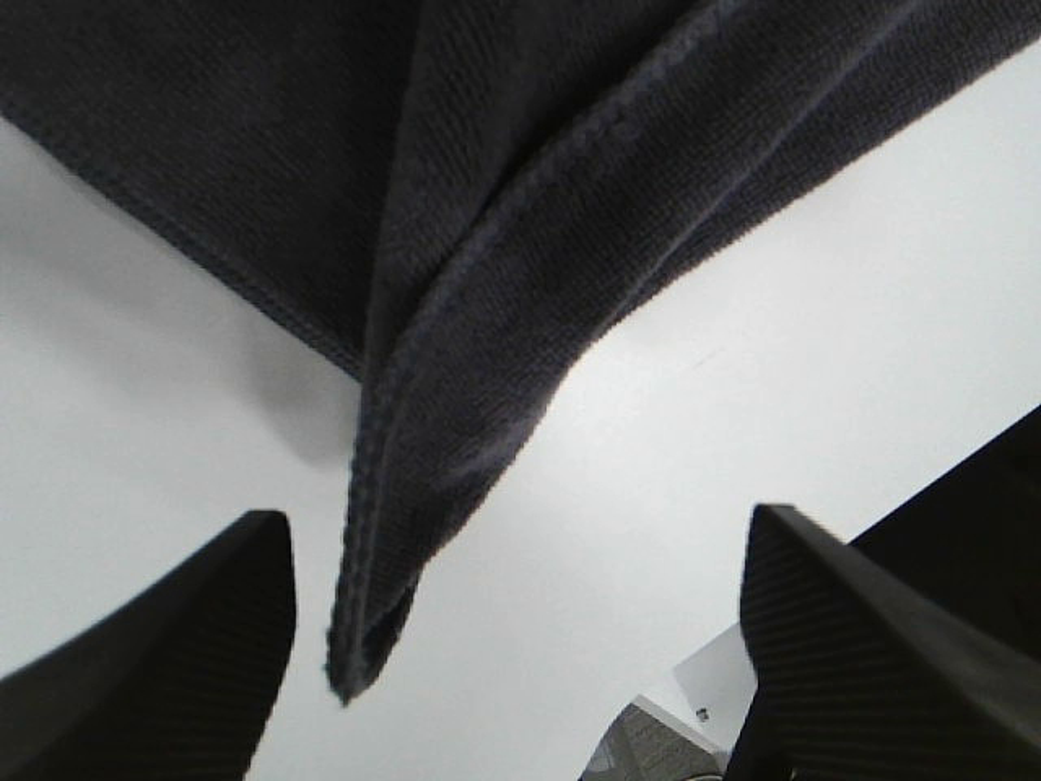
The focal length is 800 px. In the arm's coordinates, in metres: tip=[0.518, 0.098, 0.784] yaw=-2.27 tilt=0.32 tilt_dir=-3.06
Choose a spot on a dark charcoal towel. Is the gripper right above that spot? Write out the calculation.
Dark charcoal towel: pixel (446, 186)
Spot straight below the gripper: (478, 439)
Offset right in the picture ≈ -0.003 m
Offset up in the picture ≈ 0.046 m
Picture right, in the arm's axes = (cos(yaw), sin(yaw)) = (cos(-2.27), sin(-2.27)) = (-0.644, -0.765)
Picture up, in the arm's axes = (-sin(yaw), cos(yaw)) = (0.765, -0.644)
Move = offset right × picture right + offset up × picture up = -0.003 × (-0.644, -0.765) + 0.046 × (0.765, -0.644) = (0.037, -0.027) m
New position = tip + move = (0.518, 0.098) + (0.037, -0.027) = (0.555, 0.071) m
Length of the move = √(0.037² + (-0.027)²) = 0.046 m
Lined up (within 0.02 m)? 0.046 ≥ 0.02, so no
